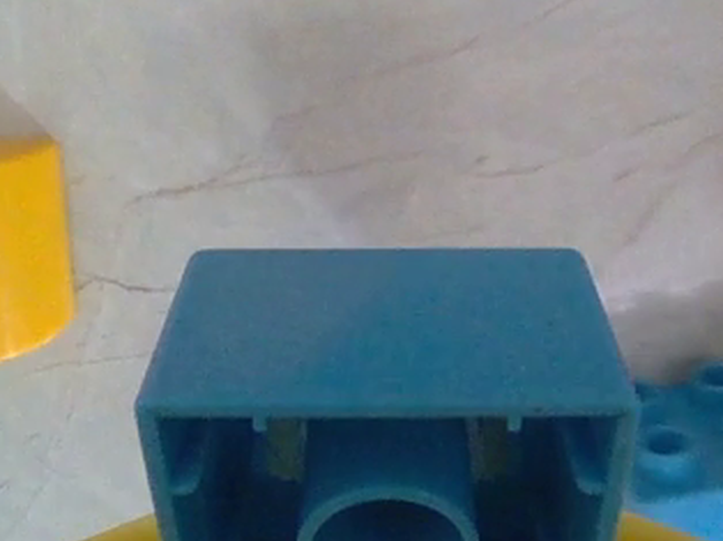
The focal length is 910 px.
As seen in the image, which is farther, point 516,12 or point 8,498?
point 8,498

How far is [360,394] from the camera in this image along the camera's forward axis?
5.8 cm

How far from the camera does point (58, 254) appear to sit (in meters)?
0.147

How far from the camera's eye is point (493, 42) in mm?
144

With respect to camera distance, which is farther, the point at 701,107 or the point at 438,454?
the point at 701,107

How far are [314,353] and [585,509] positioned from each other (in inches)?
0.90

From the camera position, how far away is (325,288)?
69 millimetres

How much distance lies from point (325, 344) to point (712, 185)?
0.114 meters

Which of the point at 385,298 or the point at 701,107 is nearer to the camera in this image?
the point at 385,298

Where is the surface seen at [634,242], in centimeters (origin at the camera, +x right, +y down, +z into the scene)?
(4.8, -0.5, 15.9)

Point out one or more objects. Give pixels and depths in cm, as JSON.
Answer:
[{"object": "blue brick", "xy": [378, 440], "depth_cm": 6.7}]

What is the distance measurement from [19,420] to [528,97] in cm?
10.6

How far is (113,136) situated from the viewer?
0.146m

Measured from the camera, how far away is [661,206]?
0.514 ft

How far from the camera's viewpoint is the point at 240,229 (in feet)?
0.502

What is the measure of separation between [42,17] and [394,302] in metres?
0.096

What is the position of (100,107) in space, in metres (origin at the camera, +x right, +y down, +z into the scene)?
(-0.041, -0.026, 0.143)

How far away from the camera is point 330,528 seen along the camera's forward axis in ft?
0.235
